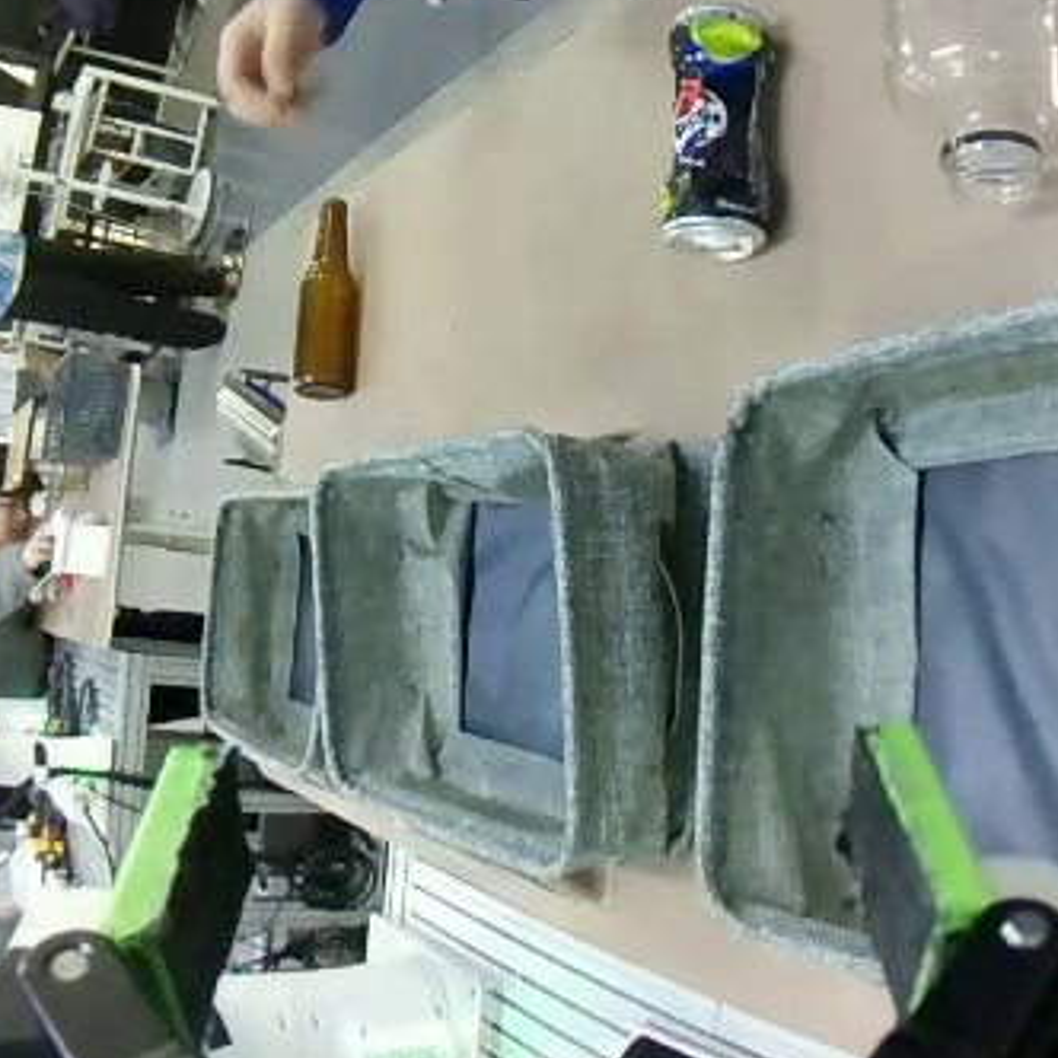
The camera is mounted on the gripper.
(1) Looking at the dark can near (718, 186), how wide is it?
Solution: 1.8 in.
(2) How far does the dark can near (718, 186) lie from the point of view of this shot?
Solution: 22.1 in.
